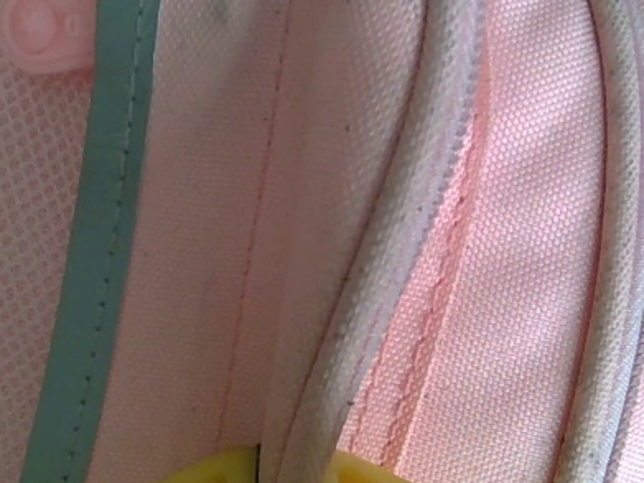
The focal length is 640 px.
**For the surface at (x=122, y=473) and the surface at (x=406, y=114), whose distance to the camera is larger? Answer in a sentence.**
Between the surface at (x=122, y=473) and the surface at (x=406, y=114), the more distant from the lens is the surface at (x=122, y=473).

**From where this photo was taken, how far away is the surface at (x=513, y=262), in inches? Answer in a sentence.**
The surface at (x=513, y=262) lies at roughly 3.9 inches from the camera.

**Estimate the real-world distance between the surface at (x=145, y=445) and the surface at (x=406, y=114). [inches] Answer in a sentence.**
The direct distance between the surface at (x=145, y=445) and the surface at (x=406, y=114) works out to 2.6 inches.

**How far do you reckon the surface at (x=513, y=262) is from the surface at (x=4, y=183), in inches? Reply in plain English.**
Straight-line distance, the surface at (x=513, y=262) to the surface at (x=4, y=183): 3.1 inches.

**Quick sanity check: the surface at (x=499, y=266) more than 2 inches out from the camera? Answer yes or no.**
Yes.

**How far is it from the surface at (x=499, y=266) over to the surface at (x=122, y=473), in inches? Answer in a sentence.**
A string stretched from the surface at (x=499, y=266) to the surface at (x=122, y=473) would measure 2.7 inches.

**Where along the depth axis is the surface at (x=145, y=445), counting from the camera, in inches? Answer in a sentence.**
The surface at (x=145, y=445) appears at a camera distance of 3.9 inches.

